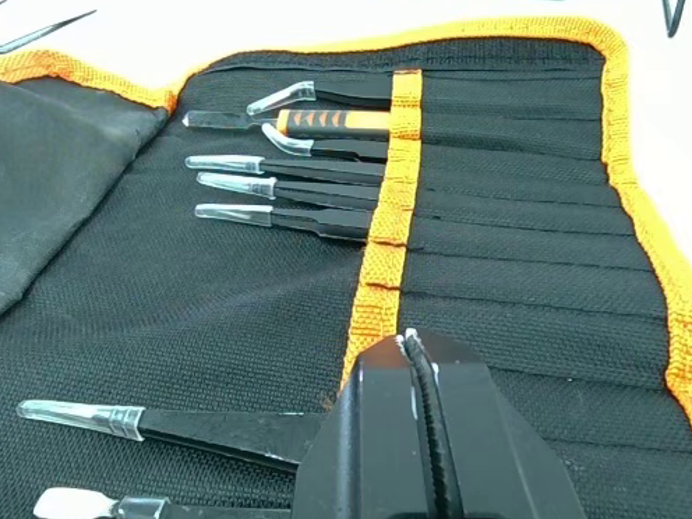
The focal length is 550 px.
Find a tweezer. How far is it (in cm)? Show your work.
Position in the image: (346, 197)
Endpoints: (203, 184), (377, 199)
Size in pixels = √((377 − 203)² + (199 − 184)²) = 175 px
Real size ≈ 5.5 cm
Distance from the camera = focal length × real size ÷ size in pixels = 550 × 5.5 ÷ 175 = 17.3 cm
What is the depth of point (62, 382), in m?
0.118
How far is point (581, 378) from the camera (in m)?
0.117
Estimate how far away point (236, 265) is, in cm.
14.6
